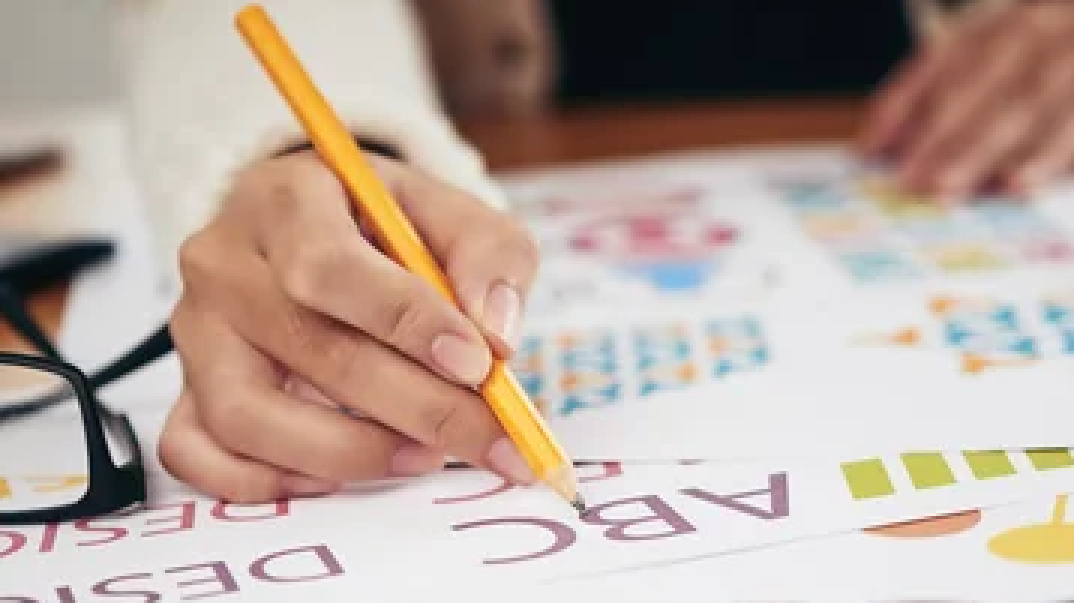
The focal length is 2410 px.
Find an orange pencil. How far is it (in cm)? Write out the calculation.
Location: (400, 241)
Endpoints: (244, 13), (580, 511)
Apparent size = sqrt((580 - 244)^2 + (511 - 13)^2) = 601 px
True size: about 15.5 cm
Depth = focal length * true size / apparent size = 2410 * 15.5 / 601 = 62.2 cm
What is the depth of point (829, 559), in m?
0.559
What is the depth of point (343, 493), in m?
0.612
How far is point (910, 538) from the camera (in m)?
0.564
